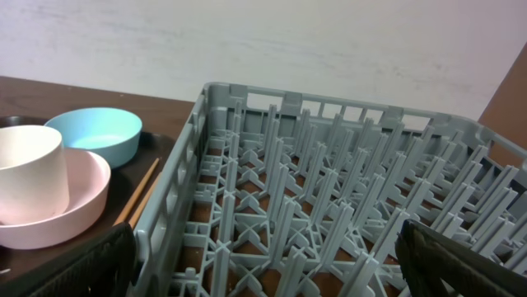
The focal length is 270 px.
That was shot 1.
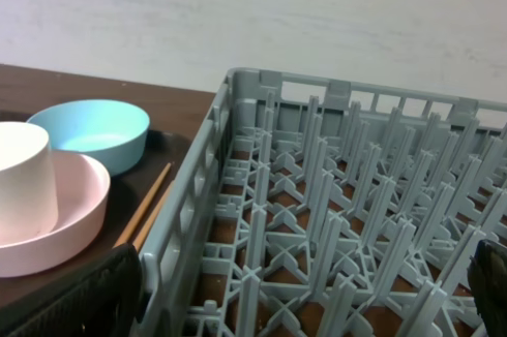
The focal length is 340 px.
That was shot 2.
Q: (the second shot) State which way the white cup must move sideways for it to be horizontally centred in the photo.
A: right
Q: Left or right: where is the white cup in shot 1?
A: left
